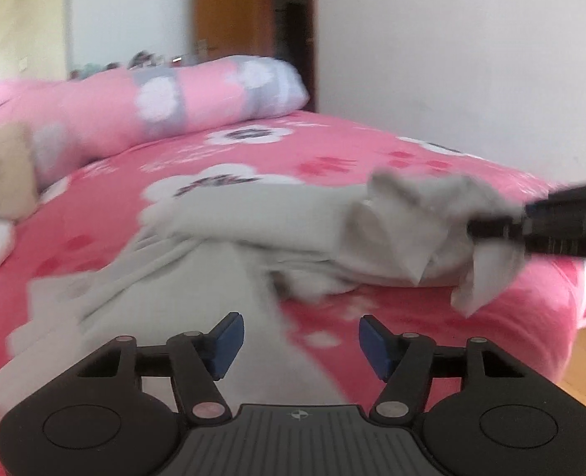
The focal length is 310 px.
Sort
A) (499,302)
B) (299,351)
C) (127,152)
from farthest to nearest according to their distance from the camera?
(127,152) → (499,302) → (299,351)

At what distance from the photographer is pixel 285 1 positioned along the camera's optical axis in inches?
82.11

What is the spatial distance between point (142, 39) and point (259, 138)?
2013 millimetres

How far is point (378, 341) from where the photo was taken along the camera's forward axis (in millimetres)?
104

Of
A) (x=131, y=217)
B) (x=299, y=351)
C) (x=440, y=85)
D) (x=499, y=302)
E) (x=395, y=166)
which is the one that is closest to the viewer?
(x=299, y=351)

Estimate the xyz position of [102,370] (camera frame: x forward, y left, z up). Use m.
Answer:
(0.073, 0.057, -0.039)

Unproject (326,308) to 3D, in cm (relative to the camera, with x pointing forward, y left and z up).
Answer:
(22.3, -2.4, -5.2)

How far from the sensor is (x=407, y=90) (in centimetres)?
143.9

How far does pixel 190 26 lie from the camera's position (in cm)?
198.7

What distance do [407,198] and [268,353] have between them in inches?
4.76

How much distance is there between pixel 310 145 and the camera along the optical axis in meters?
0.679

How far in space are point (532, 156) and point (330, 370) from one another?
1375 millimetres

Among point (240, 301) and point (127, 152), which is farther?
point (127, 152)

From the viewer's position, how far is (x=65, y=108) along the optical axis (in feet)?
1.699

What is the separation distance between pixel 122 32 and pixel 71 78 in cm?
57.8

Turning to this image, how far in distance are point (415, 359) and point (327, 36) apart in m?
2.171

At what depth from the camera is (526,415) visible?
1.85 inches

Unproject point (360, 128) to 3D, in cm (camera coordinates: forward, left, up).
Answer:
(84.1, -19.1, 31.6)

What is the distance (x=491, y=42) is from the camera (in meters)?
0.944

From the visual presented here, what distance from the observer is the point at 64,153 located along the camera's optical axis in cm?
55.0

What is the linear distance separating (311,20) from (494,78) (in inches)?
53.76

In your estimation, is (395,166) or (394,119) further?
(394,119)

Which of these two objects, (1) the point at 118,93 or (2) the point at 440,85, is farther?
(2) the point at 440,85
